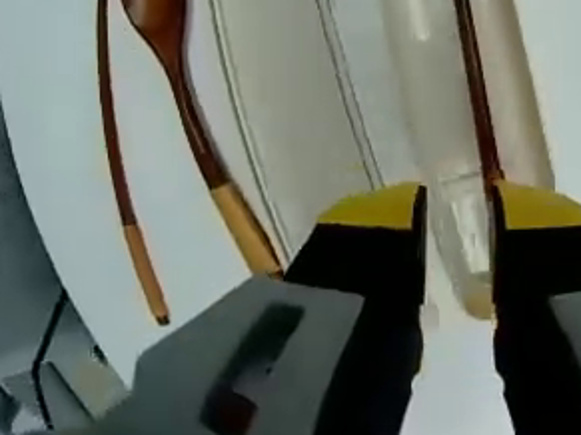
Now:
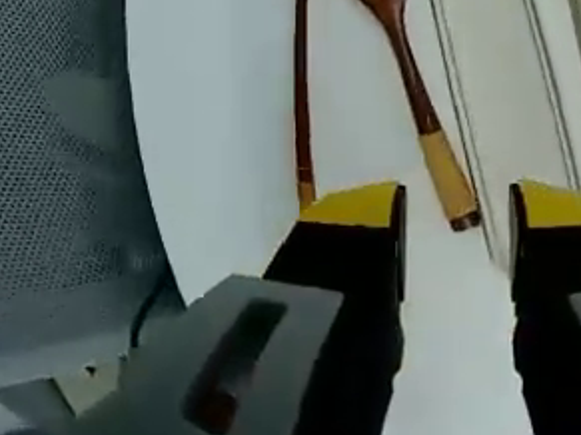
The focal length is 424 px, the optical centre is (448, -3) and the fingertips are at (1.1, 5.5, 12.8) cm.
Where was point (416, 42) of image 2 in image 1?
[197, 79]
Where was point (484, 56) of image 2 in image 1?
[273, 81]
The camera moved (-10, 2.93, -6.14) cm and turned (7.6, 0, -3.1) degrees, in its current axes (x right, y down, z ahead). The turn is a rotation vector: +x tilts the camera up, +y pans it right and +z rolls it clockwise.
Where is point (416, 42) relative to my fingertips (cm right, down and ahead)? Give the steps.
In image 1: (197, 79)
Lens distortion: too large to triangulate
Depth ≈ 22.3 cm
Right of the camera = (x - centre x) · depth / focal length = (416 - 448) · 22.3 / 424 = -1.7 cm
Down from the camera = (y - centre y) · depth / focal length = (42 - (-3)) · 22.3 / 424 = 2.4 cm
Offset = (right, down, depth) - fingertips = (-1.7, 2.4, 22.3) - (1.1, 5.5, 12.8) = (-2.8, -3.1, 9.5) cm
Between the fingers? no
